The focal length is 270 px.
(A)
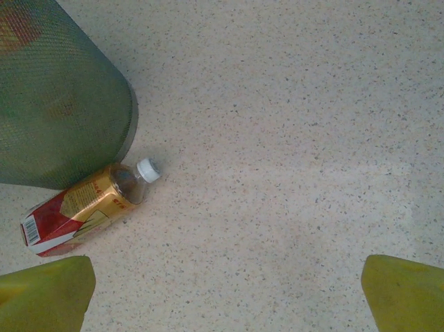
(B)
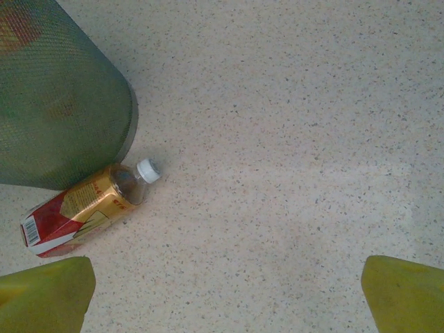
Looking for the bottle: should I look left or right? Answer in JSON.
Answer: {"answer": "left"}
